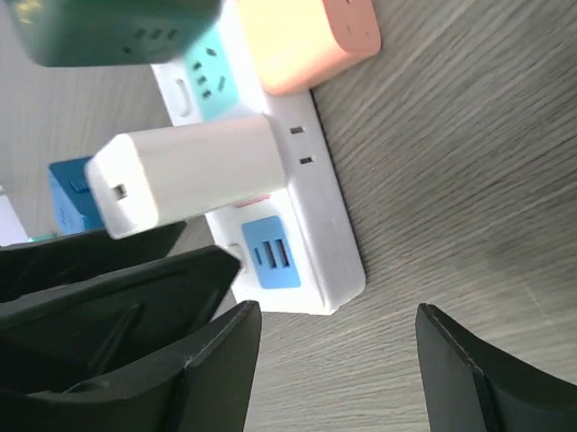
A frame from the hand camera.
If I want to set a napkin beside the dark green plug on the side away from the power strip, which side of the dark green plug is that in the image, right or left?
Answer: left
If x-coordinates increased from the right edge toward the left edge, would the power strip have a higher x-coordinate than the dark green plug?
Answer: no
